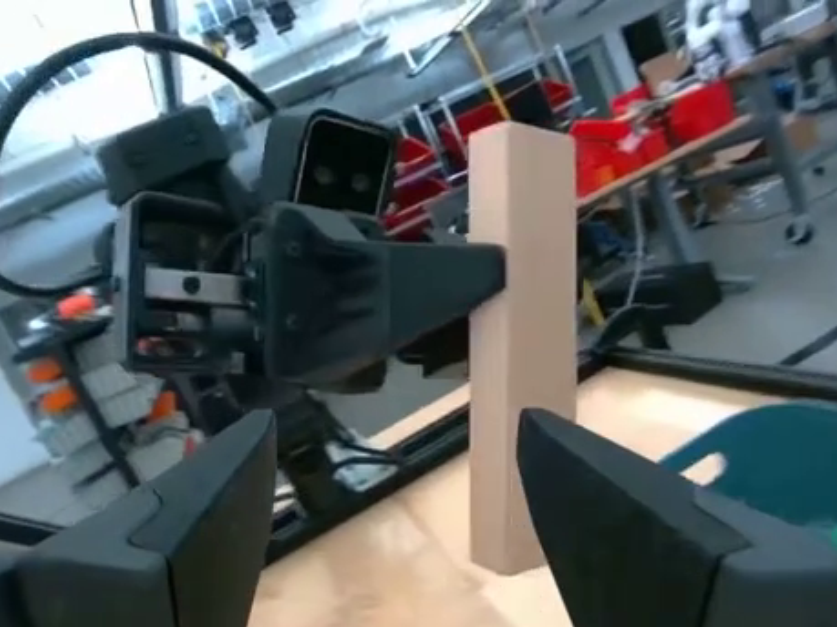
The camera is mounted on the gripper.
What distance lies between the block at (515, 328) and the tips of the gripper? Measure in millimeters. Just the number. 63
